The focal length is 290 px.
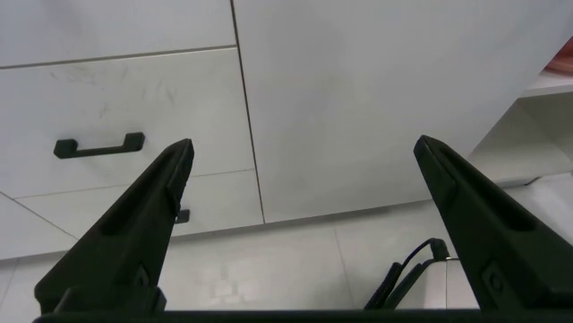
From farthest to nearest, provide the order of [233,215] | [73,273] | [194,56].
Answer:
[233,215]
[194,56]
[73,273]

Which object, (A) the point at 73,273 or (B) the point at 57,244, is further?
(B) the point at 57,244

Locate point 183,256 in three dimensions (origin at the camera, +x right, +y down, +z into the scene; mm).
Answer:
(-241, 211, 690)

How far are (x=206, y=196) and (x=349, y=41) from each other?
1.063 feet

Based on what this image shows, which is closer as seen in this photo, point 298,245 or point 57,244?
point 57,244

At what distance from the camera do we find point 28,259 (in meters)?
0.684

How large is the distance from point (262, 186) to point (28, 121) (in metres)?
0.307

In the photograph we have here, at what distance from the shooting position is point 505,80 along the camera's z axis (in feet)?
1.247

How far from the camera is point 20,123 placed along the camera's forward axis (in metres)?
0.317

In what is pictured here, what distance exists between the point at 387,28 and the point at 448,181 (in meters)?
0.233

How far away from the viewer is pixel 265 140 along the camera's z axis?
1.290 ft

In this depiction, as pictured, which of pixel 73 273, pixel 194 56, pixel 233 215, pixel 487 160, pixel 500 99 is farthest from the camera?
pixel 487 160

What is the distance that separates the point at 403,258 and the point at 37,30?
746 millimetres

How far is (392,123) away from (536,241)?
0.355 meters

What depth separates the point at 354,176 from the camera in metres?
0.514

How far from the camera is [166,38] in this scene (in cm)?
26.0

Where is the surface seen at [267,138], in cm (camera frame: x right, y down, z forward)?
(-2.5, -3.6, 39.0)

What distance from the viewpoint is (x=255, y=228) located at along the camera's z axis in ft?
2.407

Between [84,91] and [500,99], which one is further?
[500,99]

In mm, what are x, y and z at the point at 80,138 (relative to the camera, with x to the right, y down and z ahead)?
(-244, -33, 346)

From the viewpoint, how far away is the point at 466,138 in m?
0.487

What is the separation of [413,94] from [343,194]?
245mm

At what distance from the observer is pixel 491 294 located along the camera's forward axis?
0.082 meters
